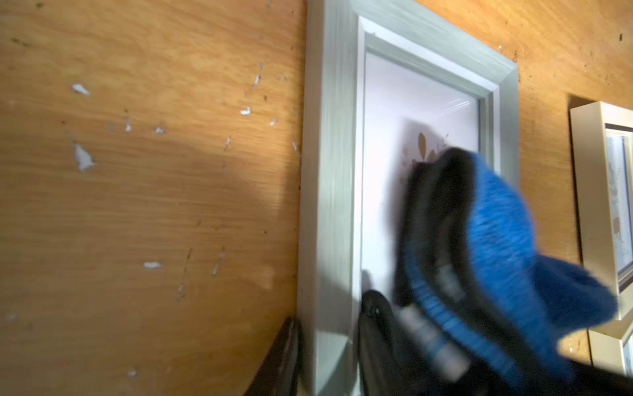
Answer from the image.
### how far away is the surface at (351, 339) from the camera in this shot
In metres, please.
The surface at (351, 339) sits 0.087 metres from the camera.

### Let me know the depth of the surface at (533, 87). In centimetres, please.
The surface at (533, 87) sits 19.7 centimetres from the camera.

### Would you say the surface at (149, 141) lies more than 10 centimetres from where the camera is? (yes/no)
No

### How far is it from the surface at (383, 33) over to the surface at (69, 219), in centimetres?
Measured in 3D, the distance from the surface at (383, 33) to the surface at (69, 219) is 13.6 centimetres.

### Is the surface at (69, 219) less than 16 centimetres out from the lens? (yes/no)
Yes

